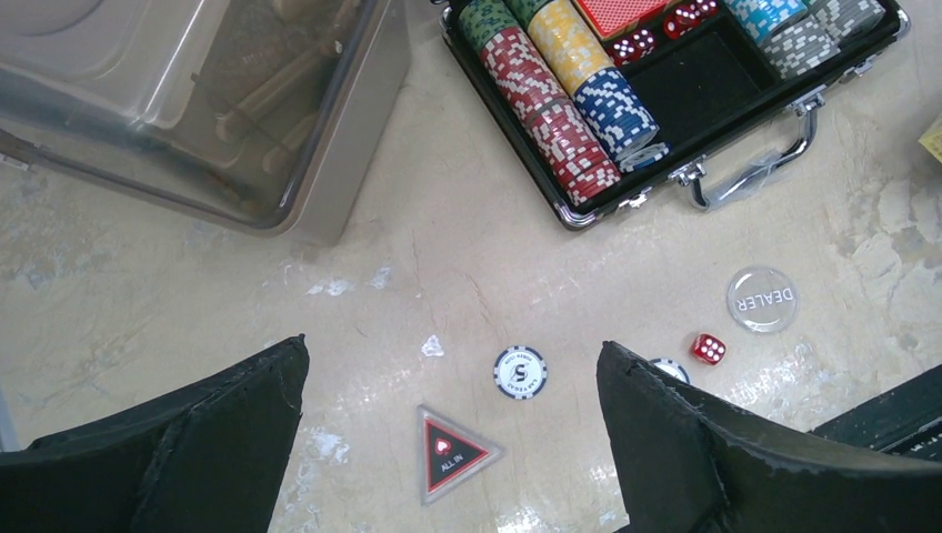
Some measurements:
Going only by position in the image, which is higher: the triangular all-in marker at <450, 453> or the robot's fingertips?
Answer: the robot's fingertips
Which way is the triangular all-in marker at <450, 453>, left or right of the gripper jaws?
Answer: left
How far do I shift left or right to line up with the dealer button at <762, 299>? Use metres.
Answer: 0.225 m to the right
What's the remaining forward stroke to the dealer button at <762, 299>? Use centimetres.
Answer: 14.3 cm
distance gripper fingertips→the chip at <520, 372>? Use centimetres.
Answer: 22.5 cm
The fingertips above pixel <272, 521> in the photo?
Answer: yes
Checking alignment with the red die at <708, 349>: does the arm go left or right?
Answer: right
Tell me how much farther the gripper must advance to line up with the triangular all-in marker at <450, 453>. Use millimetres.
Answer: 53 mm
